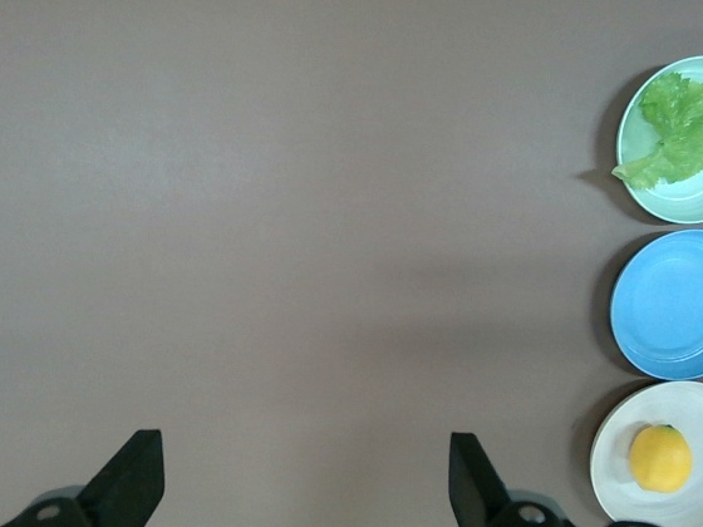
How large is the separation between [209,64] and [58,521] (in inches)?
22.19

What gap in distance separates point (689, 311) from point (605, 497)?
0.28 meters

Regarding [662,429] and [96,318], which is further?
[662,429]

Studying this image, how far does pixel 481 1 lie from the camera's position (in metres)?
0.59

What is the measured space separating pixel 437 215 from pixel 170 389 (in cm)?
40.7

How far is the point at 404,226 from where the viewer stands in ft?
2.00

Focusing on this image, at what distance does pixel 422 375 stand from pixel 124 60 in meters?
0.53

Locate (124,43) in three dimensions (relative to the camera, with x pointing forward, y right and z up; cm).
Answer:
(56.1, -26.4, 25.7)

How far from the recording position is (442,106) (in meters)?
0.60

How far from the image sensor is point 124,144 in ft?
1.89

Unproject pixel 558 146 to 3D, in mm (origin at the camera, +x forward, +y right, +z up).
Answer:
(616, 257, 146)

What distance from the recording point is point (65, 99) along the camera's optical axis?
1.847ft

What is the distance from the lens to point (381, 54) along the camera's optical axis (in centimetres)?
58.6

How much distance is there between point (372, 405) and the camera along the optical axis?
25.07 inches

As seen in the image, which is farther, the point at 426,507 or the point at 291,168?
the point at 426,507

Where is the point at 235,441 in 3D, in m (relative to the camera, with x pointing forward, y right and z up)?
(0.628, -0.153, -0.234)

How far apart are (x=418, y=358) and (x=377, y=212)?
7.73 inches

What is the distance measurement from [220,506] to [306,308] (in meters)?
0.30

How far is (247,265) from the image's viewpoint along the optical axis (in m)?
0.60

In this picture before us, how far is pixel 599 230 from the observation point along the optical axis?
2.079 feet

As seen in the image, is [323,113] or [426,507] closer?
[323,113]
